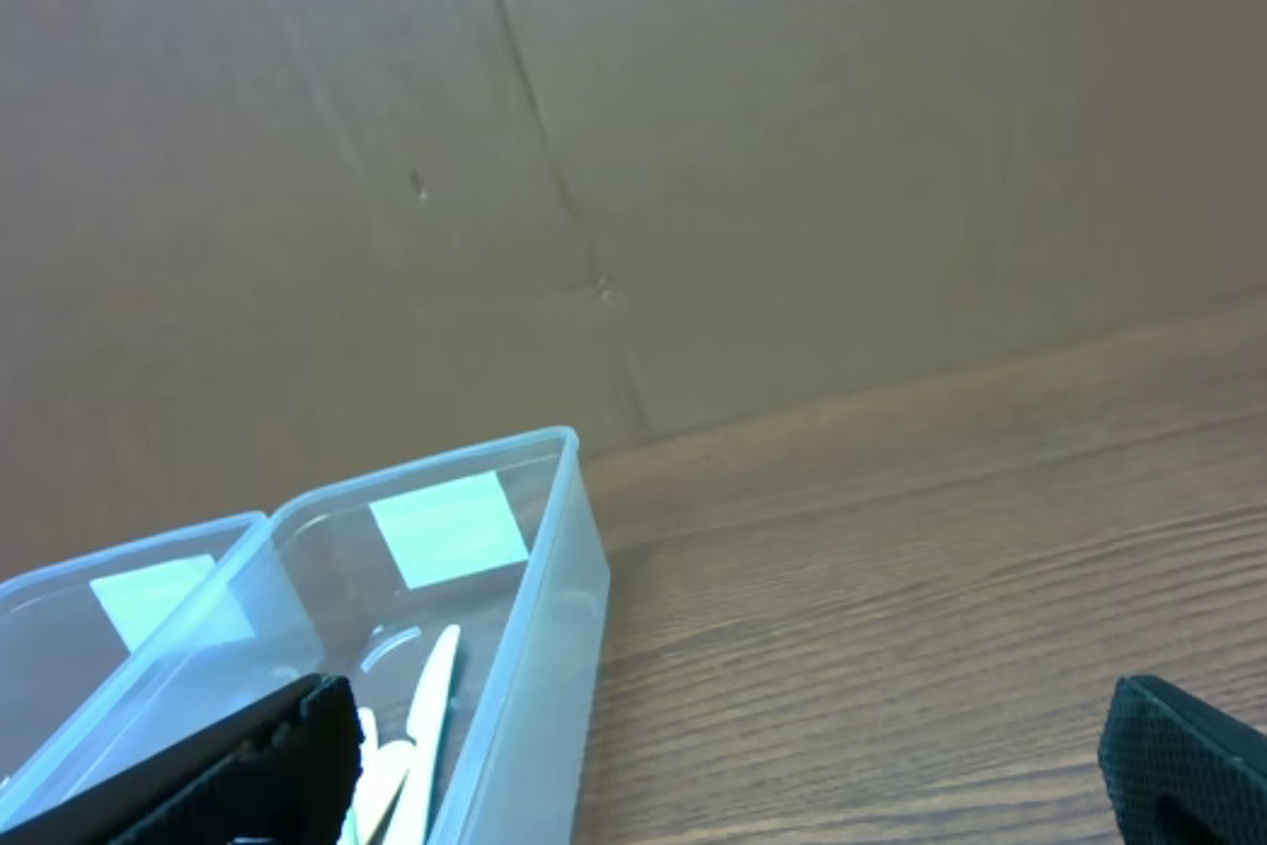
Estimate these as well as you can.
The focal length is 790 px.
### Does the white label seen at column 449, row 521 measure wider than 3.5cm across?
Yes.

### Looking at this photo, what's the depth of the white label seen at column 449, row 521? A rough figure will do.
Around 47cm.

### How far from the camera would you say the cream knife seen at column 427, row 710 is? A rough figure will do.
Around 41cm.

